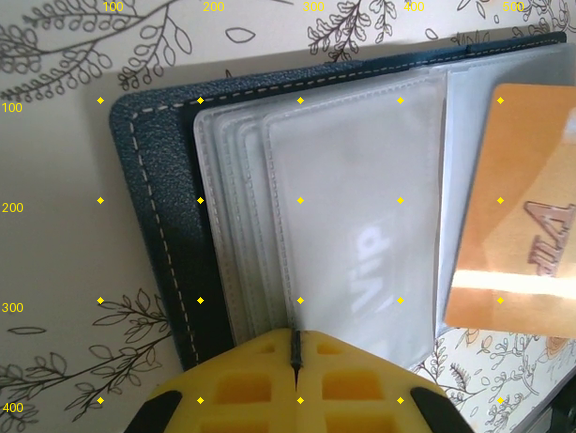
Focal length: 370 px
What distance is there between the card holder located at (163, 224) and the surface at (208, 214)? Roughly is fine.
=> 1 cm
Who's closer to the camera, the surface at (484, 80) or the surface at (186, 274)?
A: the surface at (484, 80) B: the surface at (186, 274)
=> B
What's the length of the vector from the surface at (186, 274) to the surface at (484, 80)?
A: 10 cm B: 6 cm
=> A
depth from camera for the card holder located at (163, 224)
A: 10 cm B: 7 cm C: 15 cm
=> B
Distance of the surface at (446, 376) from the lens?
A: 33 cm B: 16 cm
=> B
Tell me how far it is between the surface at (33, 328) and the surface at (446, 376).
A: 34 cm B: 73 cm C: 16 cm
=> C
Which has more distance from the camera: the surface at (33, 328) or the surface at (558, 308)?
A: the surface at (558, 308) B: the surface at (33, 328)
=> A
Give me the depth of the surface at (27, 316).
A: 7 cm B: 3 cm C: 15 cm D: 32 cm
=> A
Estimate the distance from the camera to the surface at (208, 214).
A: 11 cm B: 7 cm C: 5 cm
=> B
